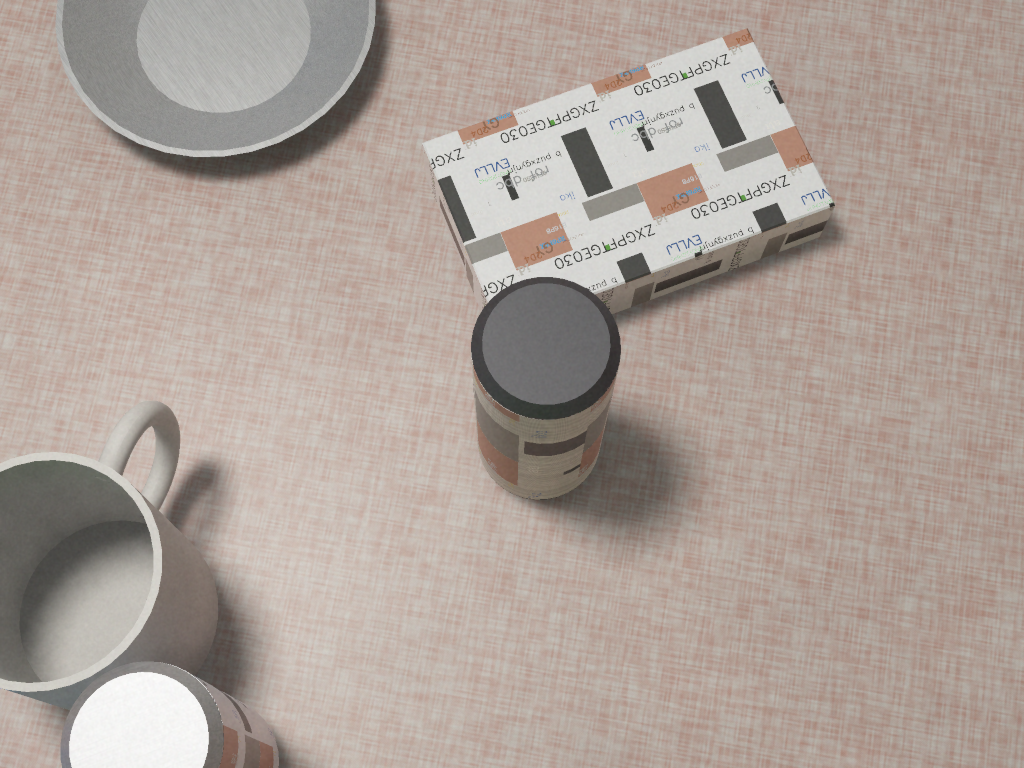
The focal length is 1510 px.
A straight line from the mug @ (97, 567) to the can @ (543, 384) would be 230mm long.
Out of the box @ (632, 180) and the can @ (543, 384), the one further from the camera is the box.
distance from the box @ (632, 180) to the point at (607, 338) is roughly 145mm
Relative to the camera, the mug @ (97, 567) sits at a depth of 635mm.
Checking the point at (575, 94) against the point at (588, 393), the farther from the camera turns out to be the point at (575, 94).
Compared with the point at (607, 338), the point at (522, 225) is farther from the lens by 118mm.
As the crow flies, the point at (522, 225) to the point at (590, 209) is 30mm.
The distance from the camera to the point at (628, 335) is 670mm.
